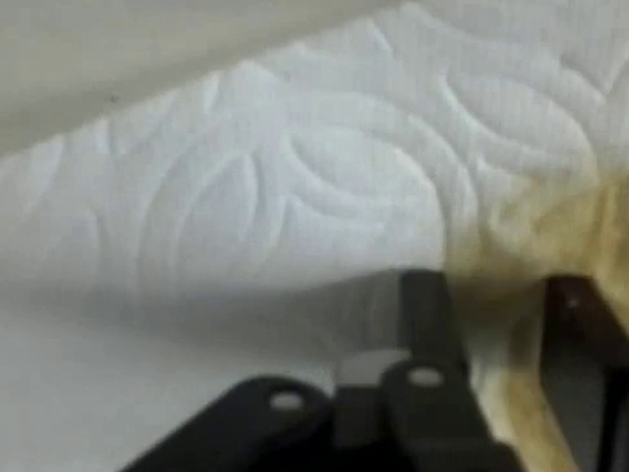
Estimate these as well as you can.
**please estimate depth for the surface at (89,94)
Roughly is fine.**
160 mm

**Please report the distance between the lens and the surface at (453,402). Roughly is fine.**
122 mm

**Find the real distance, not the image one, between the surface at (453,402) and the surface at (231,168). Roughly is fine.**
60 mm

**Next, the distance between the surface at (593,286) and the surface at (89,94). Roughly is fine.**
90 mm

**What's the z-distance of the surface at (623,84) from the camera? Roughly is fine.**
150 mm

